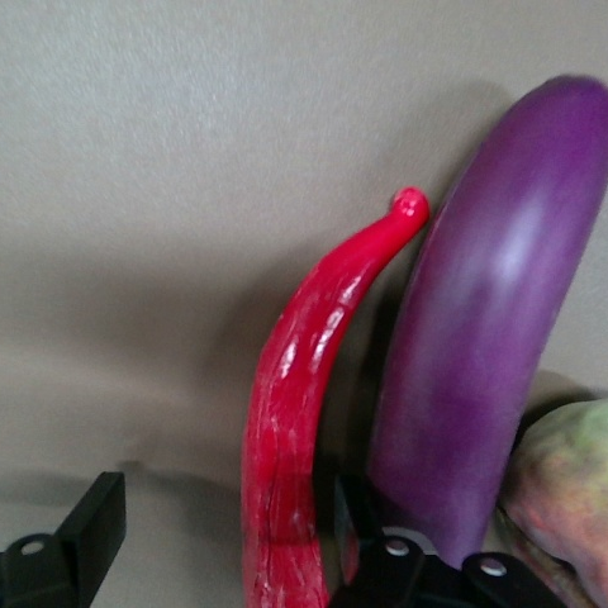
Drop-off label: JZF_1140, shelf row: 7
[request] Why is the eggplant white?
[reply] It isn't white; it's purple.
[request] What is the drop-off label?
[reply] JZF_1140
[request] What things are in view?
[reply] A red chili pepper, a purple eggplant, part of a green and pink fruit-like object, and black gripper fingers on a greyish surface.
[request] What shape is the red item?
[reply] It is long, slender and curved, with a small rounded knob at its tip.
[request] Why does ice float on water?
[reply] Ice floats because it is less dense than liquid water.
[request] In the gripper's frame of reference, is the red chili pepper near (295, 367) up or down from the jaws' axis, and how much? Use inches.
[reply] Just 2 inches up.
